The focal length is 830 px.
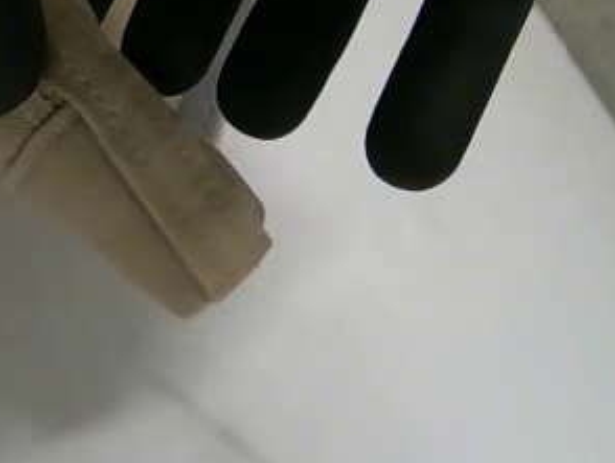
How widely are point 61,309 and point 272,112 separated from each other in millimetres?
91

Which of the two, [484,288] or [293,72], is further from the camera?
[484,288]

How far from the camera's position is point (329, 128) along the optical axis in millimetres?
311

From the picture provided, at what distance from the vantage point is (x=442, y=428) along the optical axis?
0.282 meters

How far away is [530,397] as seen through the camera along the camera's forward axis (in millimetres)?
329

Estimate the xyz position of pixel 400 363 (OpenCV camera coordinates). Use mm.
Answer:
(29, 42, 280)

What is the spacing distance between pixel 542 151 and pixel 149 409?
331 millimetres

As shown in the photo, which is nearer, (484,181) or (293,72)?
(293,72)

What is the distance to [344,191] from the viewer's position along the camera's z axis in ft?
0.977

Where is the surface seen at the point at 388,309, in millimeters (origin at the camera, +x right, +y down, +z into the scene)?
(26, 25, 288)

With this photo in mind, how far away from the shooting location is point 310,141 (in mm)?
297

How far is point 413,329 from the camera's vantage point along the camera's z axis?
29.3cm

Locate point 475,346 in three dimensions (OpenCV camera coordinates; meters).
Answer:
(0.059, 0.041, 0.316)

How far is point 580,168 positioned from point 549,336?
17.9 cm

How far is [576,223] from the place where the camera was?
1.506 feet

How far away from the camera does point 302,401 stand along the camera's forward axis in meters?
0.243

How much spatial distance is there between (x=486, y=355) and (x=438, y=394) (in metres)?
0.040

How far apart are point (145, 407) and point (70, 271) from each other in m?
0.039

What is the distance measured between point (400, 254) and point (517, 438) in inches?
2.94

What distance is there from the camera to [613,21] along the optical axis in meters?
0.633
